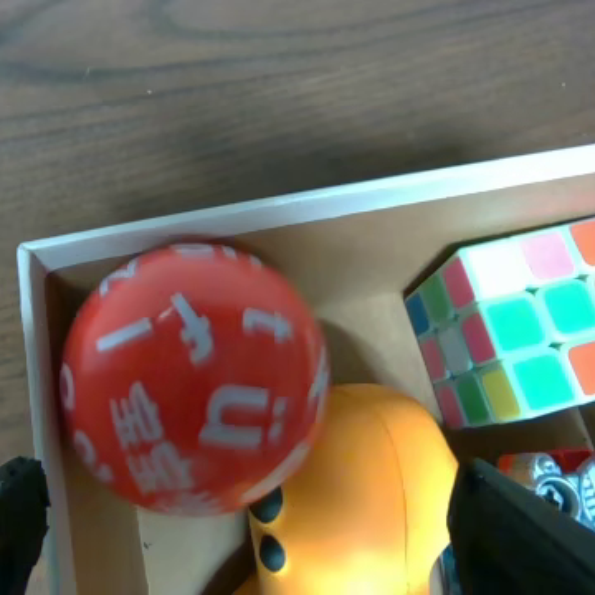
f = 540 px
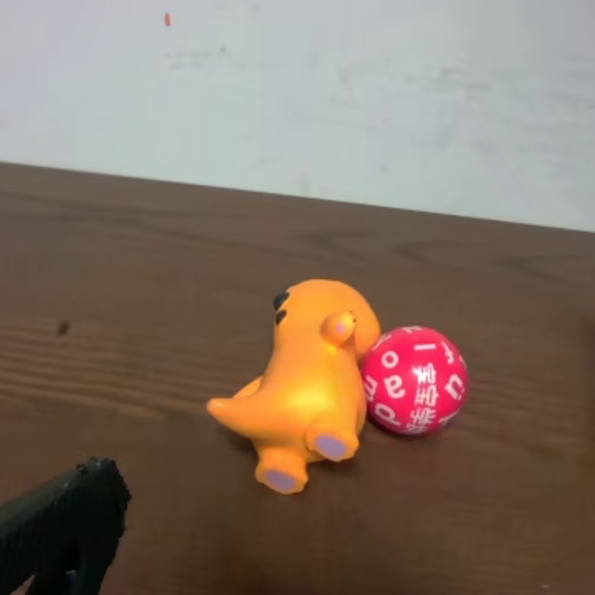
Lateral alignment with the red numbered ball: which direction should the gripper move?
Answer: right
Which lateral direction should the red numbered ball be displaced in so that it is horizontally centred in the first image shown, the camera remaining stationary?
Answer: right
